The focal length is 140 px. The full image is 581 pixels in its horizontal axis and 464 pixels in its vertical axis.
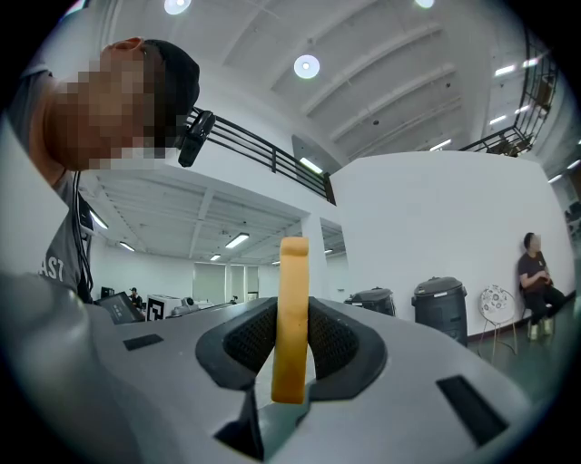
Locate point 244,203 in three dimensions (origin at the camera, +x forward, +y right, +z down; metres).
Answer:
(2.110, -0.753, -0.449)

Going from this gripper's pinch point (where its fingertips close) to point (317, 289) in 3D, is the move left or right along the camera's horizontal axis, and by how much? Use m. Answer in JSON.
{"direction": "right", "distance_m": 0.352}

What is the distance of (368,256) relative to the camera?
2.163m

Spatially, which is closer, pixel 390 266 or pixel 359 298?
pixel 359 298

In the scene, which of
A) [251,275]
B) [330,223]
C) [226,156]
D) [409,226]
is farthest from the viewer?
[251,275]

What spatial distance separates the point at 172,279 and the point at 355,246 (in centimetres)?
637.6

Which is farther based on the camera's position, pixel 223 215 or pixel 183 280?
pixel 183 280

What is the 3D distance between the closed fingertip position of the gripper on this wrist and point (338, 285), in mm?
5574

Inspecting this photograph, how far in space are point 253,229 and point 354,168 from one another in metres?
2.632

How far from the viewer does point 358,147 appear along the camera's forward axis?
4.714m

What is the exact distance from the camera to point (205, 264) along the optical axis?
17.494 ft

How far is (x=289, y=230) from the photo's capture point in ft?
10.394

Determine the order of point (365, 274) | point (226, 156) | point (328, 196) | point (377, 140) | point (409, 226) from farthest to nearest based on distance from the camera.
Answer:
point (377, 140), point (328, 196), point (365, 274), point (409, 226), point (226, 156)

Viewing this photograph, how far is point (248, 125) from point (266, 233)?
7.992ft

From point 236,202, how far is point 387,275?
264.3 cm

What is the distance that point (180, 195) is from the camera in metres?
1.653

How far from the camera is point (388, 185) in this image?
2.020 m

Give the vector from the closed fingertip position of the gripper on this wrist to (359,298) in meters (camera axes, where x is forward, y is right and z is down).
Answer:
(1.362, 0.836, 0.766)

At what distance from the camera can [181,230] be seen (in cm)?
264.3

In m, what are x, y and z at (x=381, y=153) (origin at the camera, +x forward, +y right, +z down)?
(4.630, 3.728, -3.230)

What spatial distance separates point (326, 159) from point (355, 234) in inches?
114.76

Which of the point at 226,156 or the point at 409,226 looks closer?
the point at 226,156

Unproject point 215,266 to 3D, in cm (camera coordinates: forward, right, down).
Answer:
(556.5, -339.3, 159.0)

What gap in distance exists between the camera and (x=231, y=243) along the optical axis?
296.7 cm

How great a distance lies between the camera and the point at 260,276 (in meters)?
5.982

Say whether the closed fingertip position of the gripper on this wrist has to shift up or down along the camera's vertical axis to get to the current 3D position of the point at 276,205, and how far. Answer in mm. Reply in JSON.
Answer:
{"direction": "up", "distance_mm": 406}

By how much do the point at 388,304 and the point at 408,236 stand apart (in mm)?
1098
